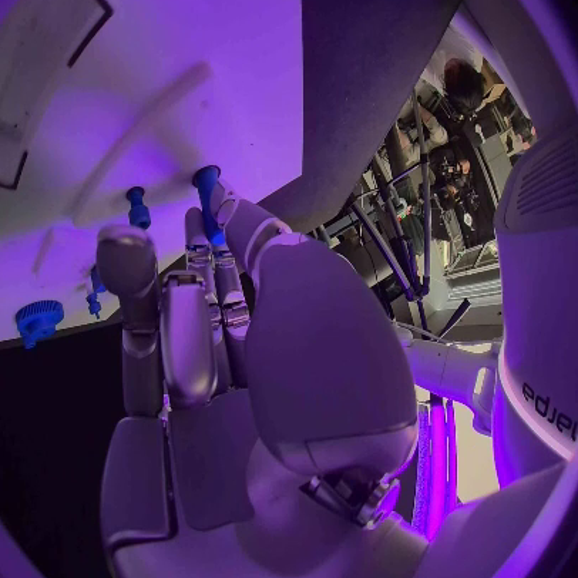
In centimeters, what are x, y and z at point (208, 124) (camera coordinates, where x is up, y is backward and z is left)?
(7.4, -8.4, 4.3)

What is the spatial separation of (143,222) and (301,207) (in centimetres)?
29.9

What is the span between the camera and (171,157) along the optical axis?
8.5 centimetres

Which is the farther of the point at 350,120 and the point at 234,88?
the point at 350,120

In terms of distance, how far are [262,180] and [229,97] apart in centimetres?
10.3

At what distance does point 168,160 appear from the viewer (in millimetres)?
85

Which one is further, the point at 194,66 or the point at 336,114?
the point at 336,114

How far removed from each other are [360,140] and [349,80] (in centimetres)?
11.8

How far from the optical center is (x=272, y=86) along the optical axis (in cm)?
8.7

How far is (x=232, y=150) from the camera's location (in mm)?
117

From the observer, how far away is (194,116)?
0.073 metres

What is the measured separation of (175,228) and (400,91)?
0.265m

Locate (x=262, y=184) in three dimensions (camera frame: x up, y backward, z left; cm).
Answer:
(8.9, -19.0, 2.7)

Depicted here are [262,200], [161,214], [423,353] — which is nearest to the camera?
[161,214]

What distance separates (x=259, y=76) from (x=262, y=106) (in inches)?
0.81

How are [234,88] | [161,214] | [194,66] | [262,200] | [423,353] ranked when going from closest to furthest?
[194,66]
[234,88]
[161,214]
[262,200]
[423,353]

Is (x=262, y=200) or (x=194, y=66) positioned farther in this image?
(x=262, y=200)

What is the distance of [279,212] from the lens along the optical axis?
30.7cm

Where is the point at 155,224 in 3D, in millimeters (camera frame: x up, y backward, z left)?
(42, -129, 109)

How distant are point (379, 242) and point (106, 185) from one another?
651mm

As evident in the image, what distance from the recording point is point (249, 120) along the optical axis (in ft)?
0.336

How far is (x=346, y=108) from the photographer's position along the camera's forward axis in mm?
145

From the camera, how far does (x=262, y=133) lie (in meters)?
0.120
